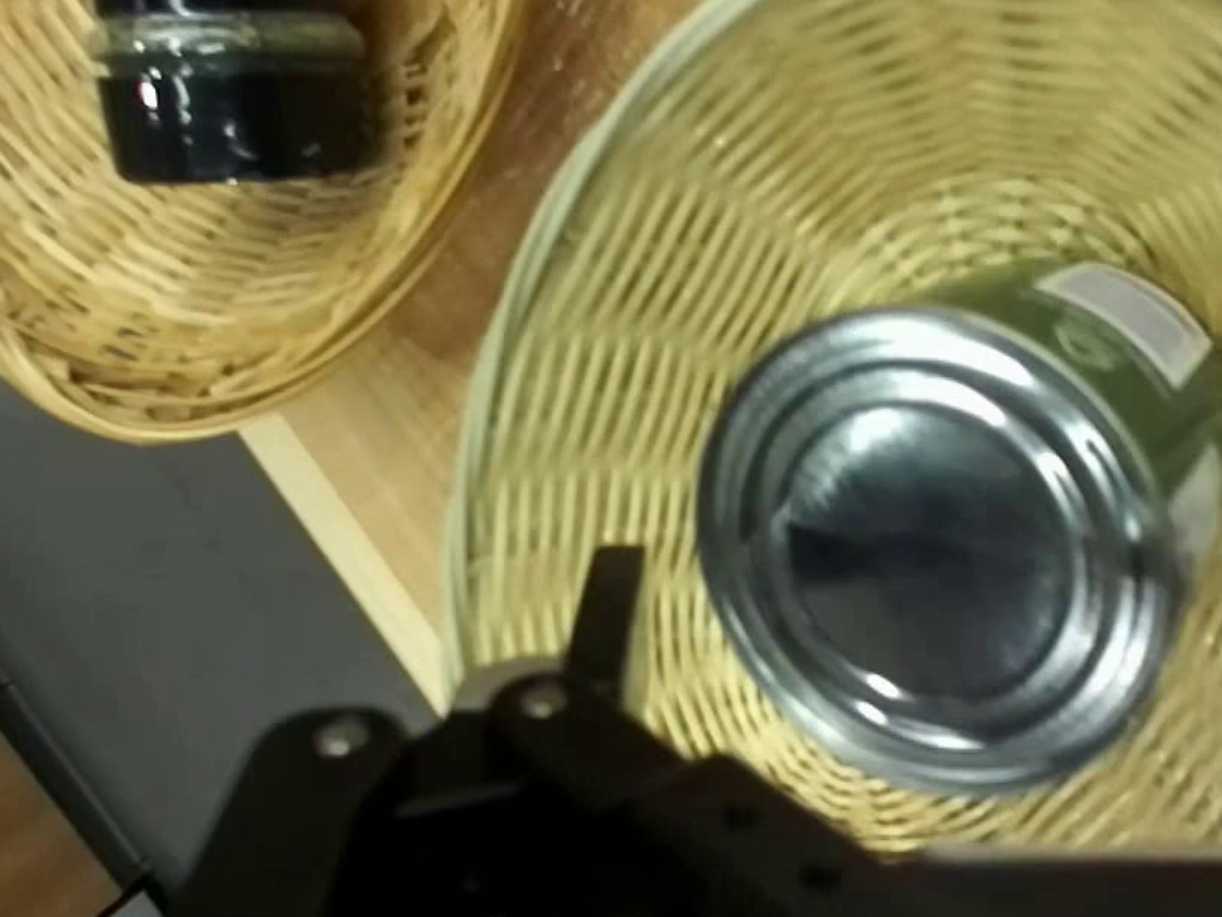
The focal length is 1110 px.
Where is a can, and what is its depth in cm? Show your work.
Position in the image: (969, 474)
Endpoints: (914, 299), (1056, 777)
Span in the image = √((1056 − 914)² + (777 − 299)²) = 499 px
Real span ≈ 7.0 cm
Distance = focal length × real span / span in the image = 1110 × 7.0 / 499 = 15.6 cm
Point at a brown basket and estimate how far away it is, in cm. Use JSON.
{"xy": [159, 305], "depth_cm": 24.3}
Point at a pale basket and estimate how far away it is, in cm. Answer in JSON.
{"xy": [957, 101], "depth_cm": 18.7}
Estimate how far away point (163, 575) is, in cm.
188.0
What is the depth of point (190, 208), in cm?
25.3
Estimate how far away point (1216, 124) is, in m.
0.164
